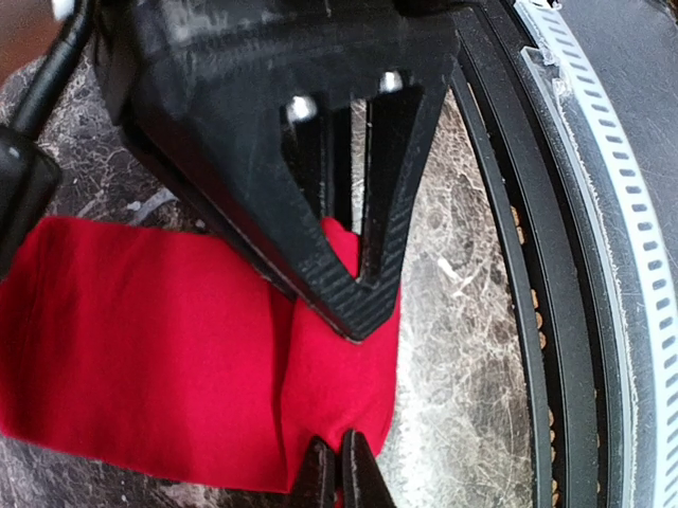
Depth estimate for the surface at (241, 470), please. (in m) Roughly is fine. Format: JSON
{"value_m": 0.10}
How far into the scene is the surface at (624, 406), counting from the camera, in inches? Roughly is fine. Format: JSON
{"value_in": 5}
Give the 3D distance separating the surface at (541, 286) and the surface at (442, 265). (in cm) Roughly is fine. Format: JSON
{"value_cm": 5}
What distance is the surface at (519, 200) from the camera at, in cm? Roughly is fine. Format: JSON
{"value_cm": 14}
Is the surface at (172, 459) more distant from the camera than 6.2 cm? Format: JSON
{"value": true}
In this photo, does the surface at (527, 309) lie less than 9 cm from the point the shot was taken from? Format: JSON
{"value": false}
